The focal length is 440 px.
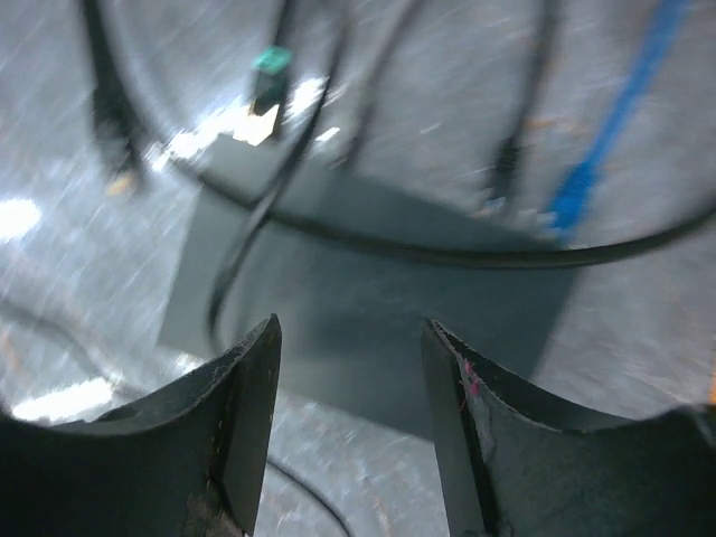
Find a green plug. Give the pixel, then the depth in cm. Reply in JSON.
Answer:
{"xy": [269, 63], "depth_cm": 18.9}

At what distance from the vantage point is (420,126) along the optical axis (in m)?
0.191

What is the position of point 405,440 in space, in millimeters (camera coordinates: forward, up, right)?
(219, -86, 25)

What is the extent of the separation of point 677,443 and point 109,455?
0.055 m

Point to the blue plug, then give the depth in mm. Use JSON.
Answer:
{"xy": [573, 197], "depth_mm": 191}

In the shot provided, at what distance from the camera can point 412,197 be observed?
197 mm

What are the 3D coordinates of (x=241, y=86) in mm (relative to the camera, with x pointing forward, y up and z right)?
(192, 81, -51)

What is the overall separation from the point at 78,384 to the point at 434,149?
212mm

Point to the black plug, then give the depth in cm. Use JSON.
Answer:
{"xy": [500, 179], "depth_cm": 19.3}

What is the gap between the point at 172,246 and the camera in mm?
207

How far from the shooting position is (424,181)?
0.641ft

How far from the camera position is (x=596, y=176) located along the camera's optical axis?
190mm

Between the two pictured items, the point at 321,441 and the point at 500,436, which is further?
the point at 321,441

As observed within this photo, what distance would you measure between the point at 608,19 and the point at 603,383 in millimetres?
161

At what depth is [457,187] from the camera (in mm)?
195

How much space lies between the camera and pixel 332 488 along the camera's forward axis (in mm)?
226

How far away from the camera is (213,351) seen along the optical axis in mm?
213

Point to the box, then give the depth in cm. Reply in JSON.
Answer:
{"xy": [369, 280], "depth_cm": 20.3}

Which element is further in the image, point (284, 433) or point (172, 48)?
point (284, 433)

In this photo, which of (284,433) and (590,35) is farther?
(284,433)

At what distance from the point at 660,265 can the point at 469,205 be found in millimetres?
92
